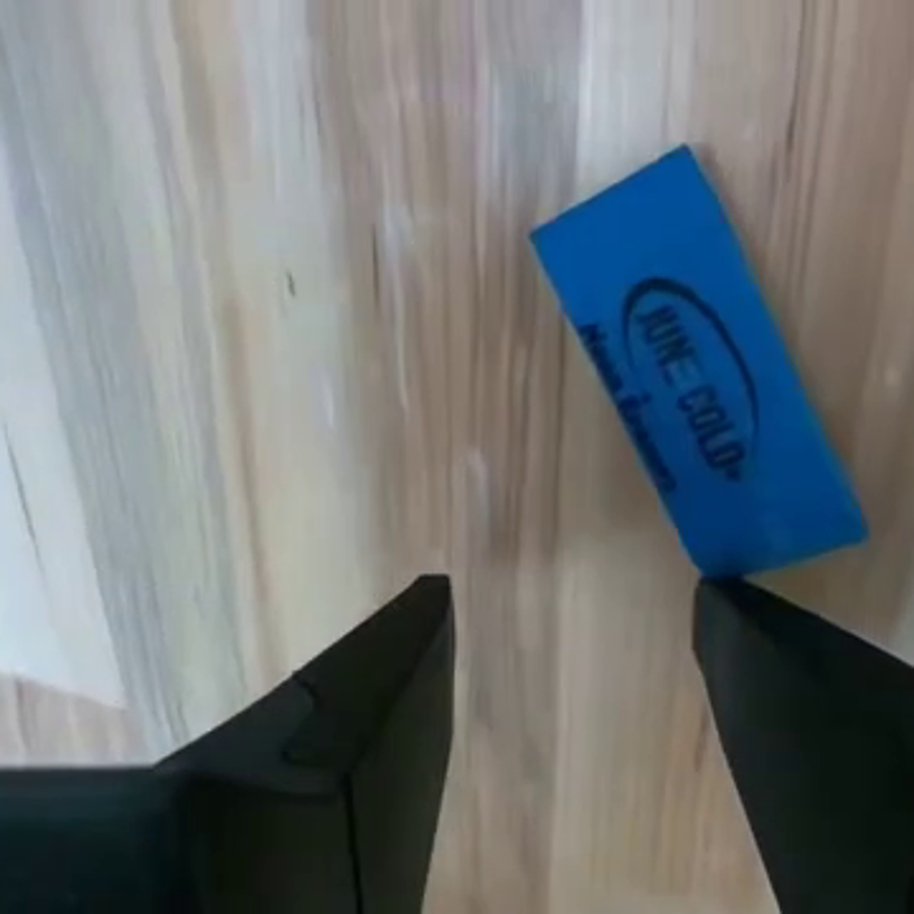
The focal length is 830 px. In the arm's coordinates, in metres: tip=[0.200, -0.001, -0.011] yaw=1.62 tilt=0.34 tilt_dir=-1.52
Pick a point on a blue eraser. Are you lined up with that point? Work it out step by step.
Blue eraser: at (638, 252)
Going straight down, the gripper lands at: (585, 596)
Gap right in the picture ≈ 0.006 m
Gap up in the picture ≈ 0.047 m
Picture right, in the arm's axes = (cos(yaw), sin(yaw)) = (cos(1.62), sin(1.62)) = (-0.049, 0.999)
Picture up, in the arm's axes = (-sin(yaw), cos(yaw)) = (-0.999, -0.049)
Move = gap right * picture right + gap up * picture up = 0.006 * (-0.049, 0.999) + 0.047 * (-0.999, -0.049) = (-0.047, 0.004) m
New position = tip + move = (0.200, -0.001) + (-0.047, 0.004) = (0.153, 0.003) m
Length of the move = sqrt((-0.047)^2 + 0.004^2) = 0.047 m
Lined up (within 0.02 m)? 0.047 >= 0.02, so no
